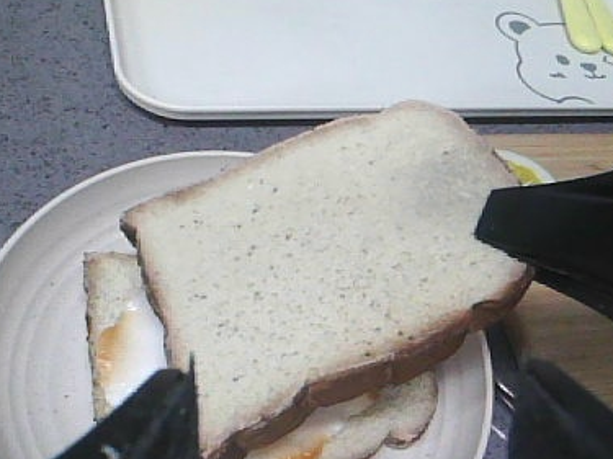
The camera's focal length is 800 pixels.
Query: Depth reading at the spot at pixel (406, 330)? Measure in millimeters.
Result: 268 mm
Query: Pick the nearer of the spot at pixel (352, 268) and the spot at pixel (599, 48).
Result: the spot at pixel (352, 268)
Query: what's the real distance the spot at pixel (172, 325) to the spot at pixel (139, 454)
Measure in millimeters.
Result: 188 mm
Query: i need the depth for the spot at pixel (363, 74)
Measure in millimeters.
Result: 468 mm
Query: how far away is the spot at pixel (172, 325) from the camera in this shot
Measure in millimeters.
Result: 277 mm
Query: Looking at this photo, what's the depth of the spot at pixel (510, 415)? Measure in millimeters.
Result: 333 mm
